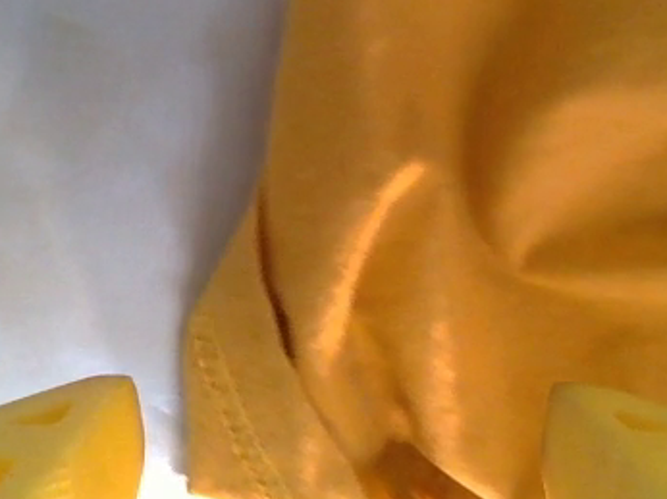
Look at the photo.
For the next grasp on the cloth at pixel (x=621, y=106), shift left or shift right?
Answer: right
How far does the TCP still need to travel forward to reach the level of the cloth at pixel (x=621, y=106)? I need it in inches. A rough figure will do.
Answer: 2
